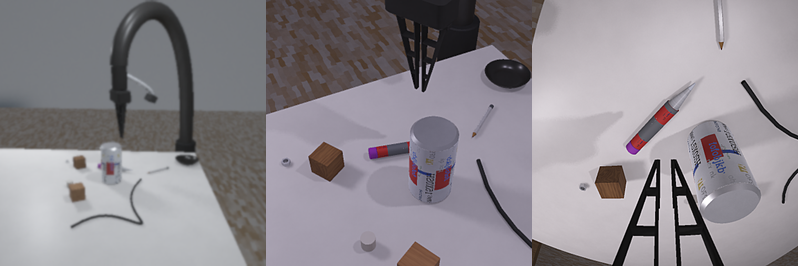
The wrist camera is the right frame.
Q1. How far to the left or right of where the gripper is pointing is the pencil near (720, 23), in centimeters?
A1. Approximately 6cm right.

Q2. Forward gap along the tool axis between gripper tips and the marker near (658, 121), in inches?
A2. Something like 4in.

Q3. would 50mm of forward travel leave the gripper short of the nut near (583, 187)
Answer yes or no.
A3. yes

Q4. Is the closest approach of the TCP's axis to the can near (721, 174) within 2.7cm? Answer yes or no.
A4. no

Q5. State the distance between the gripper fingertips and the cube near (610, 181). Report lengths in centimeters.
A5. approx 16cm

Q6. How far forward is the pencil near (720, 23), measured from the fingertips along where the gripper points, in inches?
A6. About 5in, forward only.

